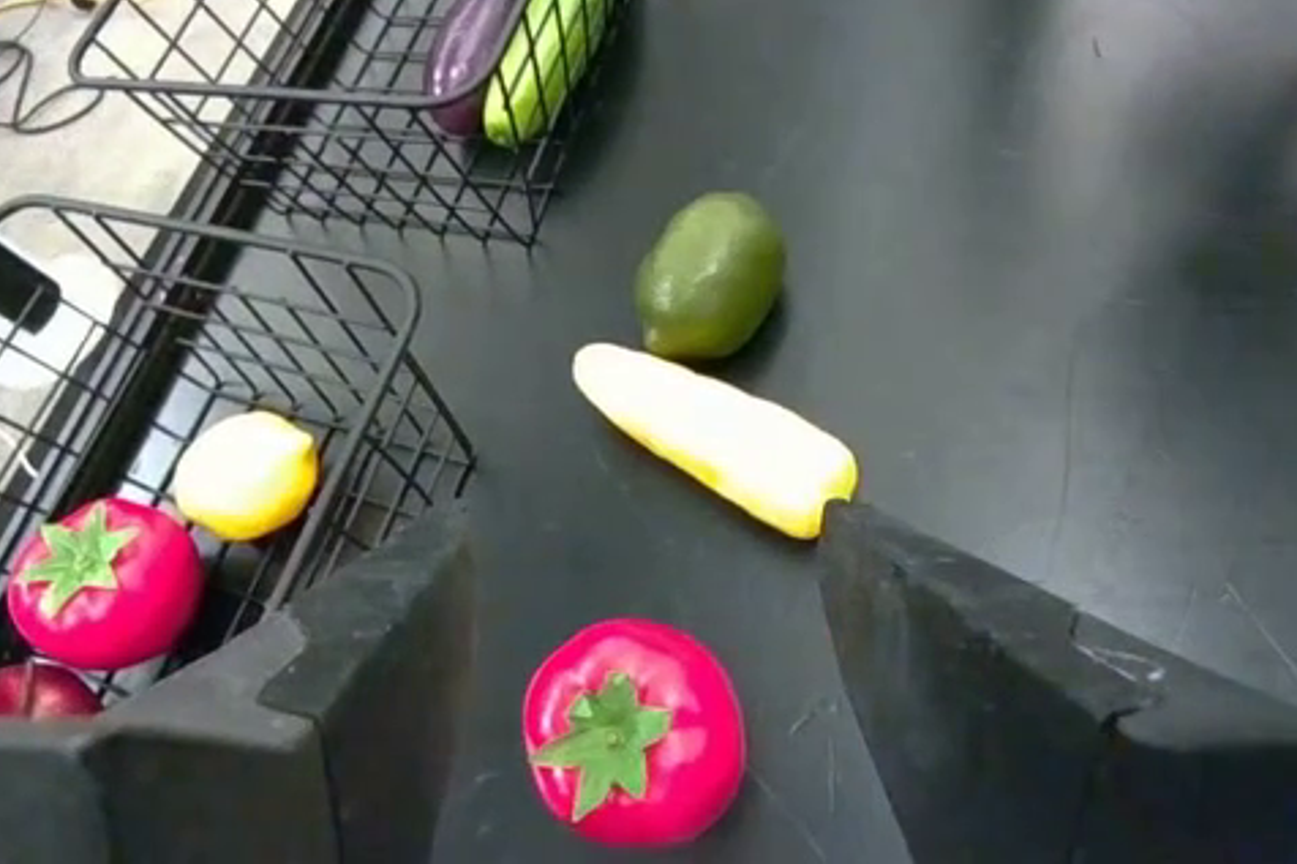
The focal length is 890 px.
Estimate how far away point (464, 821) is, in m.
0.320
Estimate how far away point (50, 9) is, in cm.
244.4
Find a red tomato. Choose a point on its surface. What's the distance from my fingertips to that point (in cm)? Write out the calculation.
Where the fingertips would meet: at (653, 536), depth ≈ 11.0 cm
Red tomato: at (630, 729), depth ≈ 25.7 cm
Ahead = object depth - fingertip depth = 25.7 - 11.0 = 14.7 cm
Right of the fingertips ≈ 0.7 cm
Down from the fingertips ≈ 8.2 cm
Total distance = √(ahead² + right² + down²) = √(14.7² + 0.7² + 8.2²) = 16.8 cm
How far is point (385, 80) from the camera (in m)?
0.519
